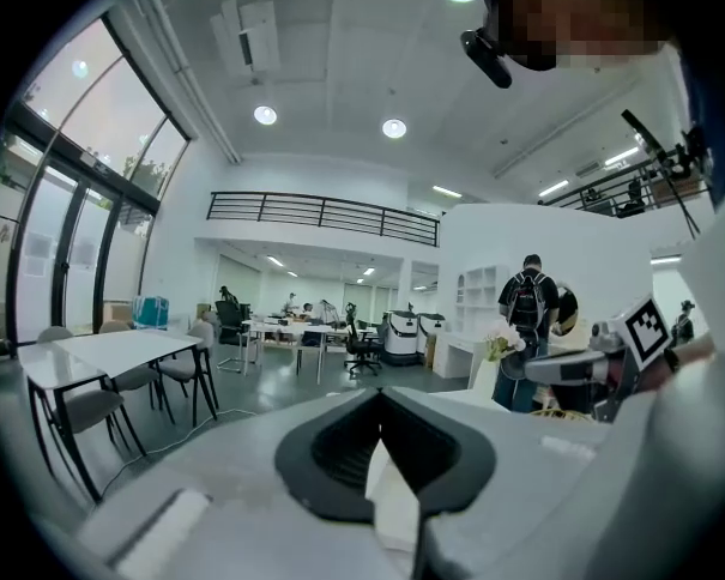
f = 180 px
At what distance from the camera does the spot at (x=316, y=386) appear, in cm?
211

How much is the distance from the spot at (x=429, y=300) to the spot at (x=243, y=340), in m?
6.76

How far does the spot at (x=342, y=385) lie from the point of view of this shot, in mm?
2210

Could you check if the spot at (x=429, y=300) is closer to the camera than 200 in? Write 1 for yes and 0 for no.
0

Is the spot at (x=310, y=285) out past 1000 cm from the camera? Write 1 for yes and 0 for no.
0

